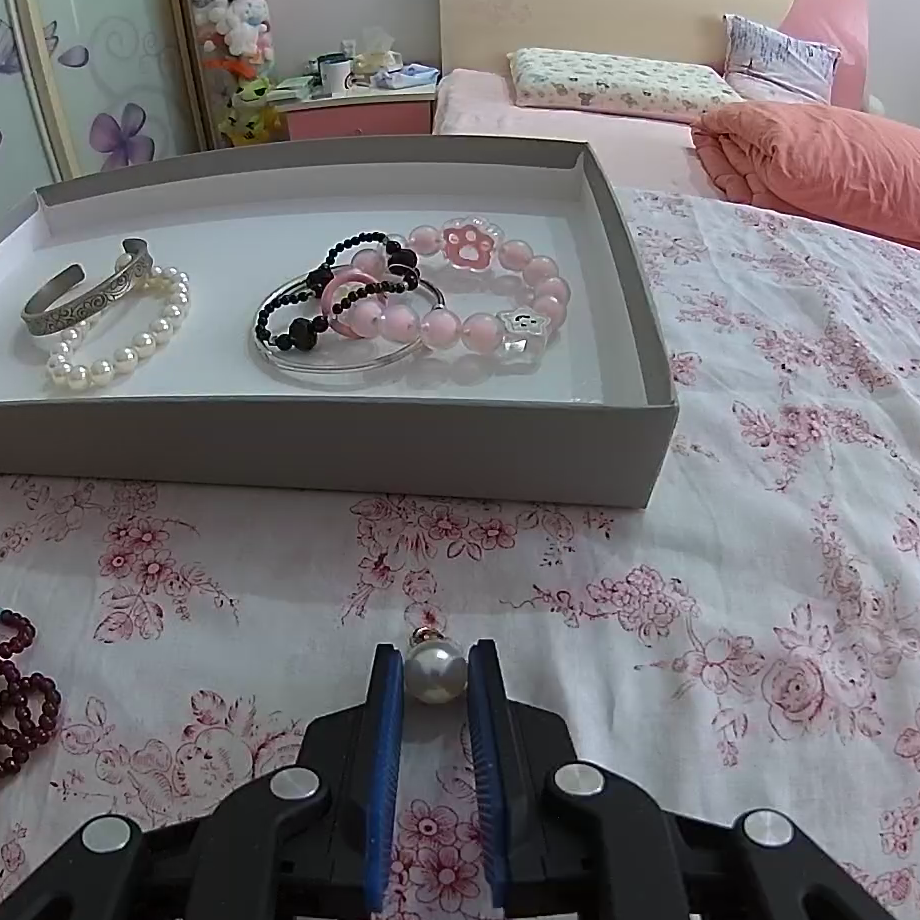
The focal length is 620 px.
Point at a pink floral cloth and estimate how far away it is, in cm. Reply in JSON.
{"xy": [917, 598], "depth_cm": 13.2}
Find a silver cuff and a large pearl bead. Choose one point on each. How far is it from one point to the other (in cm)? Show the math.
Silver cuff: pixel (45, 318), depth ≈ 21.0 cm
Large pearl bead: pixel (434, 665), depth ≈ 12.0 cm
Offset in the image plane ≈ 19.5 cm
Depth offset = 21.0 − 12.0 = 9.0 cm
Total distance = √(offset in the image plane² + depth offset²) = √(19.5² + 9.0²) = 21.5 cm
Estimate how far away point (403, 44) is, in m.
1.612
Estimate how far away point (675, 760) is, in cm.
11.4
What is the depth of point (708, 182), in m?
1.067
